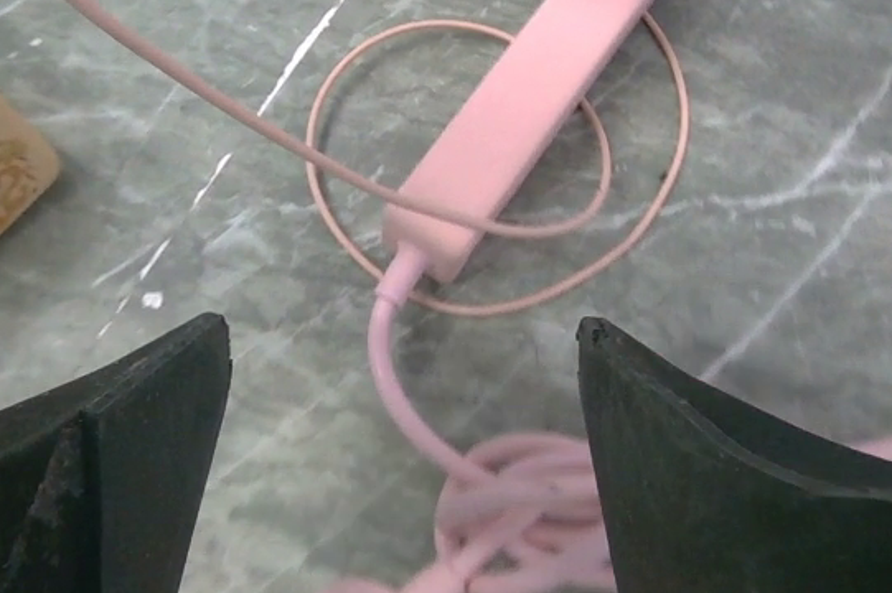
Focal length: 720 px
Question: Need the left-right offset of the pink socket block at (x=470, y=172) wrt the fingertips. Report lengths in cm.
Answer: Right 1.8 cm

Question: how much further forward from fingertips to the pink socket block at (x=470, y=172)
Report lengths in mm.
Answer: 73 mm

